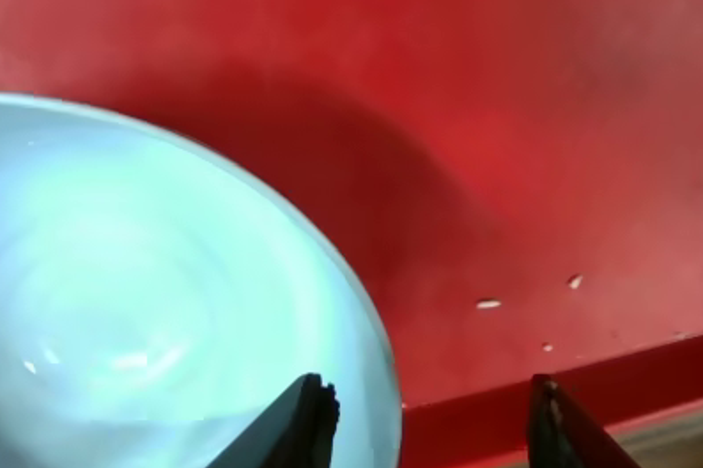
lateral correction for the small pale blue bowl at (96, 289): left
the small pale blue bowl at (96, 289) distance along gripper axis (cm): 3.6
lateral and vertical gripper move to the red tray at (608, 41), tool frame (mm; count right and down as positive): [44, -46]
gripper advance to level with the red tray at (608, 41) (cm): 7.2
